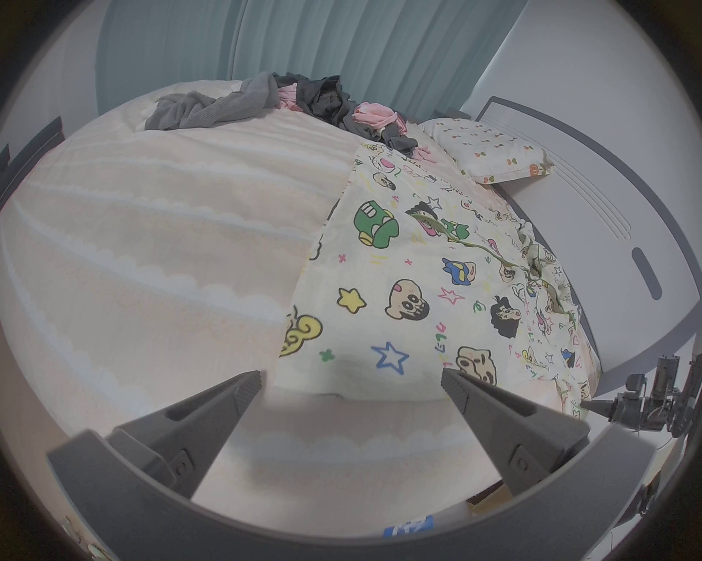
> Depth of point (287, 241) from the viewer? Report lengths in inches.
6.0 in, roughly.
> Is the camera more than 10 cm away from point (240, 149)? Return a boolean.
True
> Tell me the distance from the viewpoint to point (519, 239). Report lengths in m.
It's roughly 0.357 m from the lens.
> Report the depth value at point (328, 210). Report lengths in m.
0.188 m, roughly.
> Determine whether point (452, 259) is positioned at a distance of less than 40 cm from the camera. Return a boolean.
True
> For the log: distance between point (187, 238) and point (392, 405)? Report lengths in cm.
It comes to 19.5 cm.
